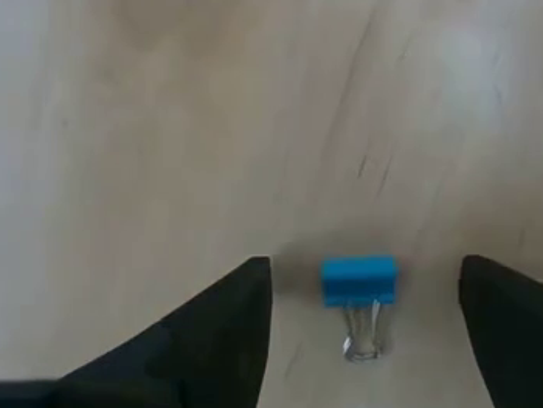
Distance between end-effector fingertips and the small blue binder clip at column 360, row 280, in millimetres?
8 mm
